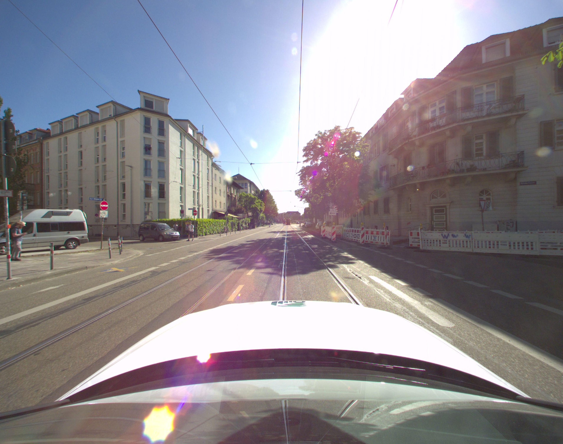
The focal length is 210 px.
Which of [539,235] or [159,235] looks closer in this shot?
[539,235]

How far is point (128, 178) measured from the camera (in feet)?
87.5

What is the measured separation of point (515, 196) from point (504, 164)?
2112mm

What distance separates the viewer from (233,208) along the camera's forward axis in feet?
179

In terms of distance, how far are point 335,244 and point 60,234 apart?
1835 centimetres

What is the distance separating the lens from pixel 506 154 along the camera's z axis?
13341 millimetres

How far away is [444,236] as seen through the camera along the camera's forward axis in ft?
35.6

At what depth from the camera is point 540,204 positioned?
41.1 feet

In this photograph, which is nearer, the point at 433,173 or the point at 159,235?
the point at 433,173

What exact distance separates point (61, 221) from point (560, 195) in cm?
3114

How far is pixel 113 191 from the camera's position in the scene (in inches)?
1093

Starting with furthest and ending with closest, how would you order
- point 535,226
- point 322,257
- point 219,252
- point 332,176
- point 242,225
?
point 242,225, point 332,176, point 535,226, point 219,252, point 322,257

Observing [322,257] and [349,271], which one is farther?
[322,257]

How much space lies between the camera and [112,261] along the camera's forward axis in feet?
29.9

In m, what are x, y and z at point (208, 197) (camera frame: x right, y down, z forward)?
(-15.31, -4.59, 41.99)

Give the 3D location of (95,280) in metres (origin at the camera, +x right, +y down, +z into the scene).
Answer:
(-5.29, 1.64, 5.85)

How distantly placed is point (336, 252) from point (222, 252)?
5788 mm

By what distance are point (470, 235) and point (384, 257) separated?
5.33 meters

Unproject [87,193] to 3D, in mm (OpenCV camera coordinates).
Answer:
(-28242, -3810, 30085)

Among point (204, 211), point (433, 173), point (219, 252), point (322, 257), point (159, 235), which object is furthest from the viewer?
point (204, 211)

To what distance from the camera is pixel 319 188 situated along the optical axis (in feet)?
82.9

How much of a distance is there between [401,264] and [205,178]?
39158mm

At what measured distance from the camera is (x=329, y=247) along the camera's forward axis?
1222cm
